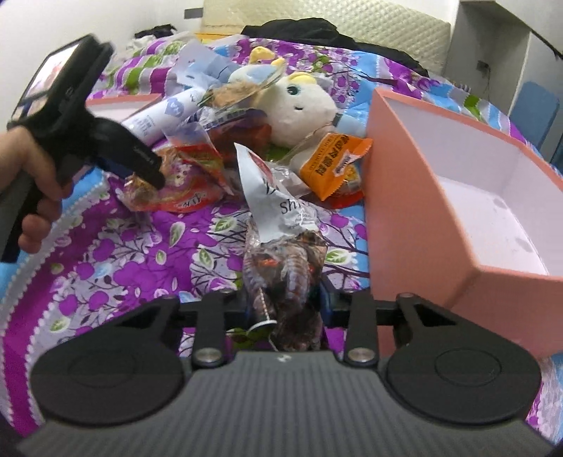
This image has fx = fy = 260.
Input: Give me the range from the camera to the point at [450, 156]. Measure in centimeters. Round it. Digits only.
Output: 37
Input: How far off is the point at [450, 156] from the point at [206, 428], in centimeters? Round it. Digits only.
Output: 47
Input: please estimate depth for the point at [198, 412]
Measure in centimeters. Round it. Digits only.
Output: 4
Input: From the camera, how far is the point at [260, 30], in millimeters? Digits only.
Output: 815
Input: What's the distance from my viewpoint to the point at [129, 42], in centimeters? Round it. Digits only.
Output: 132
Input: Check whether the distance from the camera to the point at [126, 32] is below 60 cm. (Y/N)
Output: N
